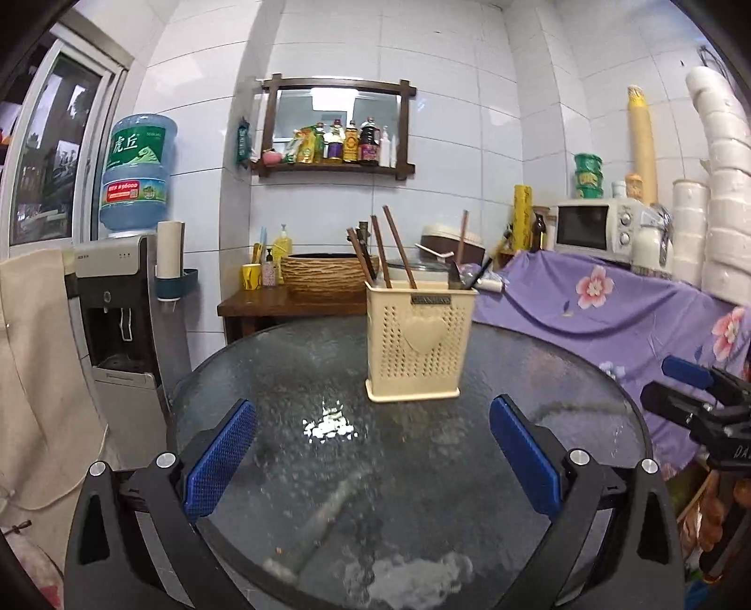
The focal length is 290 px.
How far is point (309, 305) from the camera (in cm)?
92.2
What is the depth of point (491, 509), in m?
0.199
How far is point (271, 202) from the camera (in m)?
1.224
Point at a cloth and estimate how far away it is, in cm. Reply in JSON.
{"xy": [622, 320], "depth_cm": 63.4}
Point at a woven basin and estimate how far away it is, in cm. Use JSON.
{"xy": [309, 274], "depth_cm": 94.2}
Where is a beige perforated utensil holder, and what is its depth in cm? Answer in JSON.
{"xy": [418, 331], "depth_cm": 35.5}
